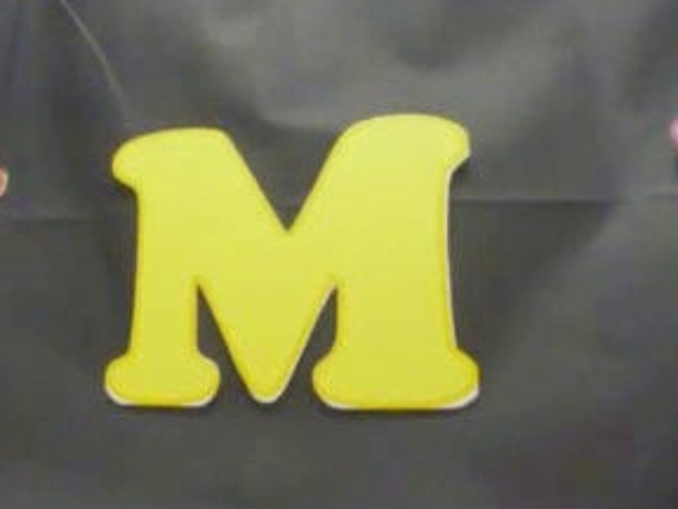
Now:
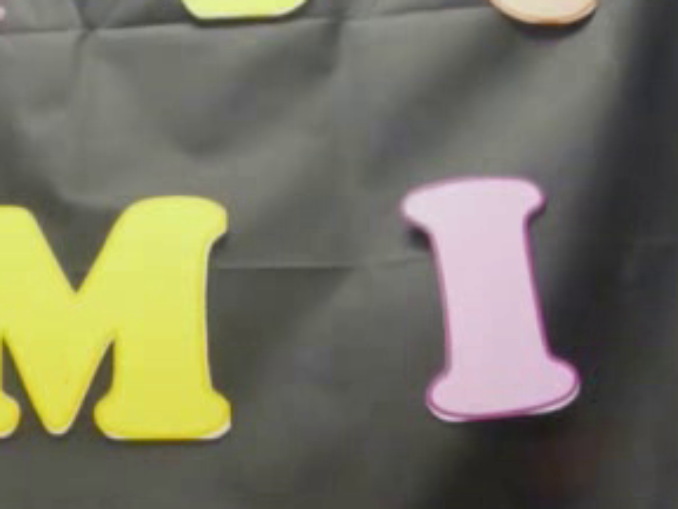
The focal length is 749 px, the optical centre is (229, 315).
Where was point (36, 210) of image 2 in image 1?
[234, 132]
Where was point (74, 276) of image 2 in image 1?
[284, 210]
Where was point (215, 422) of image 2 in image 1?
[460, 388]
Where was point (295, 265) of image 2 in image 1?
[549, 198]
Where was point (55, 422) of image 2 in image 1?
[264, 388]
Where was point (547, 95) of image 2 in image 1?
out of view
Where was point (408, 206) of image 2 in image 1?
out of view
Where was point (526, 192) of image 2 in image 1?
out of view
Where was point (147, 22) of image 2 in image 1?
out of view
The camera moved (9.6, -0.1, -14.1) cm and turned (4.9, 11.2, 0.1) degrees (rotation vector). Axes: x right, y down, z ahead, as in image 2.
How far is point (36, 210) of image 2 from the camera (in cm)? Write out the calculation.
Same point in image 1: (234, 132)
Lens distortion: too large to triangulate
Depth ≈ 88.4 cm
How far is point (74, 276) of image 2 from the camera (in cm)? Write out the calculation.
Same point in image 1: (284, 210)
Lens distortion: too large to triangulate
Depth ≈ 86.2 cm
